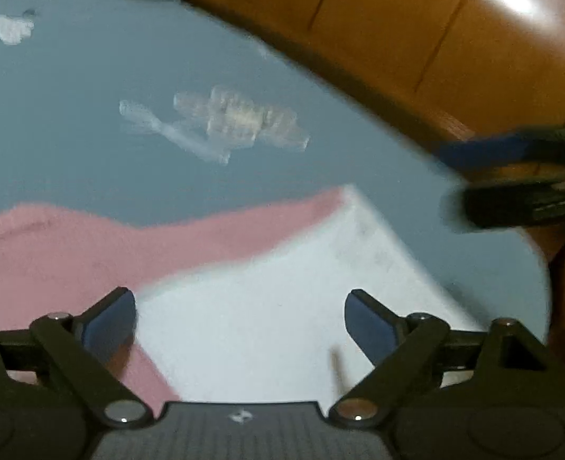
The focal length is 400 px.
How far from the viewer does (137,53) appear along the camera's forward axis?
0.50 metres

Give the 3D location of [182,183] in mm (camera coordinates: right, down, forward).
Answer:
(-81, -38, 313)

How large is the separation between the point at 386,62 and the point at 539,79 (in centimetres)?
28.7

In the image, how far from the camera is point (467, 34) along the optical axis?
1.874 feet

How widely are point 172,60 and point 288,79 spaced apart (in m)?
0.22

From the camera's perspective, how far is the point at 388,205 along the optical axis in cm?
43.6

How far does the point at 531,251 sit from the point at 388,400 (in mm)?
607

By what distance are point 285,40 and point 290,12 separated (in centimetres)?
7.0

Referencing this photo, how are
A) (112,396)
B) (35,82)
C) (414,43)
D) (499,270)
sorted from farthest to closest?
(414,43) → (499,270) → (35,82) → (112,396)

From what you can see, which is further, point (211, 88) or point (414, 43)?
point (414, 43)

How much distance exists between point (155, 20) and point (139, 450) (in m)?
0.79

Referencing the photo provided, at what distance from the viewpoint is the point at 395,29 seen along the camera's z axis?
0.64 m

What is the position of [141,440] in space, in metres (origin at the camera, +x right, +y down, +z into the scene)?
(-0.021, 0.034, 0.053)

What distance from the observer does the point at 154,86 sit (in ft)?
1.42

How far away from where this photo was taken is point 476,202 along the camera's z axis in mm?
135

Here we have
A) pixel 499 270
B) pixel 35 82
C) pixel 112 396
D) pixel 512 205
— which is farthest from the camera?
pixel 499 270

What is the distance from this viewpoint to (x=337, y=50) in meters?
0.71

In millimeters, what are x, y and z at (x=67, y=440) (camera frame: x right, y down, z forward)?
(-33, 34, 49)

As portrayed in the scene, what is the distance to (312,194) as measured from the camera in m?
0.39

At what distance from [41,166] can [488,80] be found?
655mm

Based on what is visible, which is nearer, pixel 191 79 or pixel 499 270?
pixel 499 270

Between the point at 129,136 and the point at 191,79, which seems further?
the point at 191,79

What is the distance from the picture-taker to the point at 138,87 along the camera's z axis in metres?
0.41
